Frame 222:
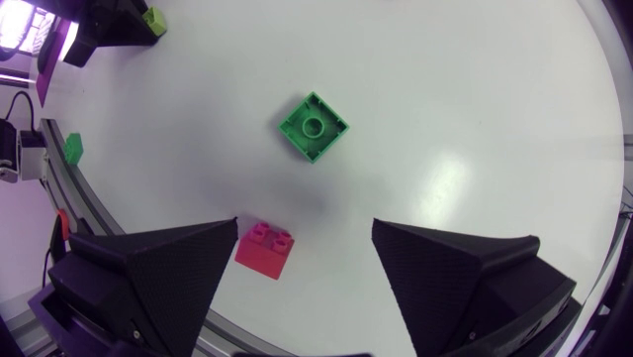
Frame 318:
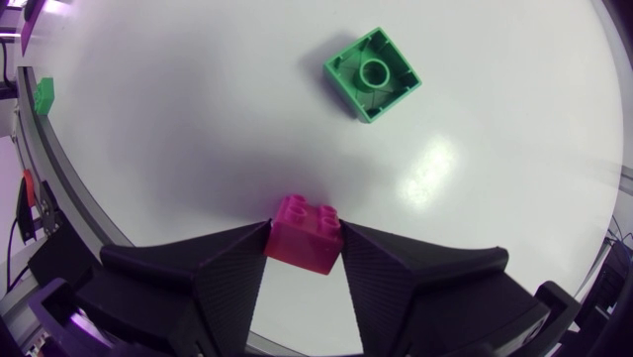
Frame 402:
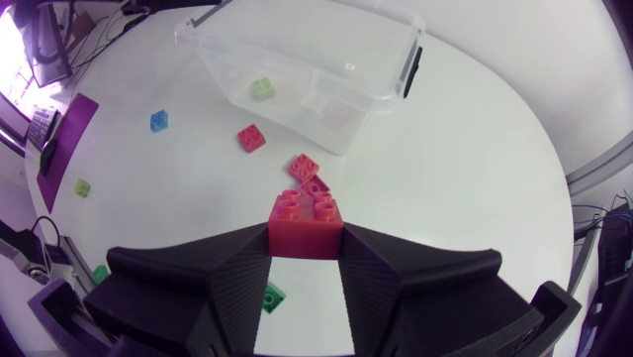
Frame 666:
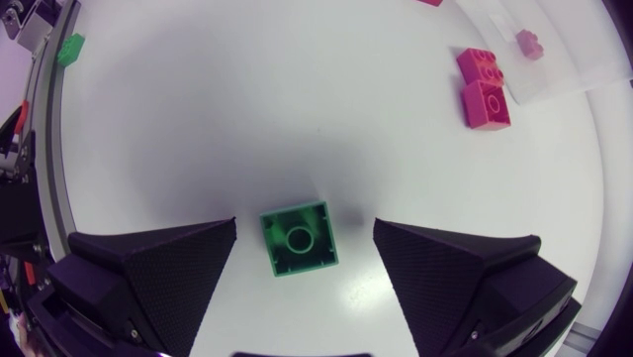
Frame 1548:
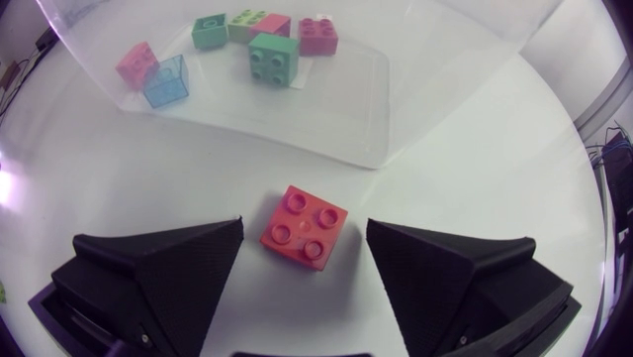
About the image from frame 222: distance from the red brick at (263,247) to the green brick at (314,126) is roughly 8 centimeters
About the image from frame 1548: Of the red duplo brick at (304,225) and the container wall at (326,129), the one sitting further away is the container wall.
